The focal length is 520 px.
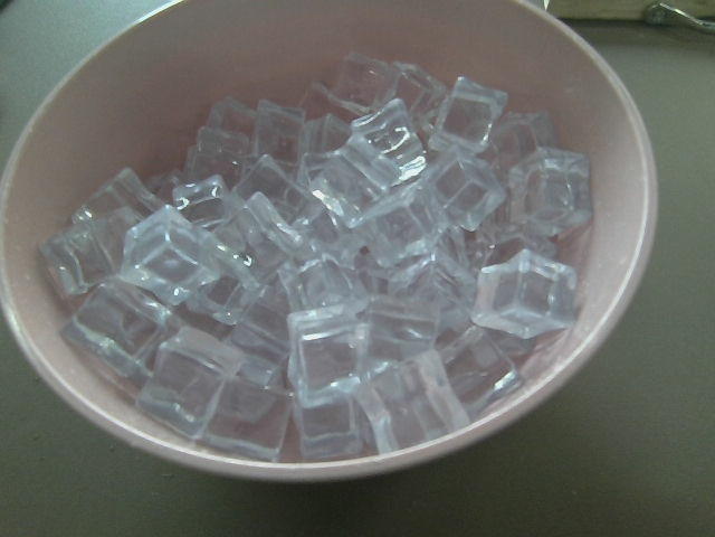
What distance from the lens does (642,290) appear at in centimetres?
24.0

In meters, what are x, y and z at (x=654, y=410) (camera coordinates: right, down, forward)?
(0.121, 0.056, 0.211)

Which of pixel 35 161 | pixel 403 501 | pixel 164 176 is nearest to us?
pixel 35 161

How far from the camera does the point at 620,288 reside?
0.134 m

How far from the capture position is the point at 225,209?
0.663 ft

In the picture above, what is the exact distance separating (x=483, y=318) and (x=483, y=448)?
0.073m

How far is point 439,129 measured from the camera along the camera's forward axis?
0.217m

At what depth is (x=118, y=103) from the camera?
0.663 feet

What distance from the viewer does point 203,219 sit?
0.652 ft

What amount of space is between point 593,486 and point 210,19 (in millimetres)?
242

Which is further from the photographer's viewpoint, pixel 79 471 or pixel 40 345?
pixel 79 471

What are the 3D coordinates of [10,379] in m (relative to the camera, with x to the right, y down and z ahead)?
(-0.157, 0.049, 0.234)

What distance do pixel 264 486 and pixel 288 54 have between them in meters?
0.186

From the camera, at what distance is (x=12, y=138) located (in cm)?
31.5

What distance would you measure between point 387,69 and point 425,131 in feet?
0.121

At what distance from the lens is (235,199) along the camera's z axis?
0.668 ft
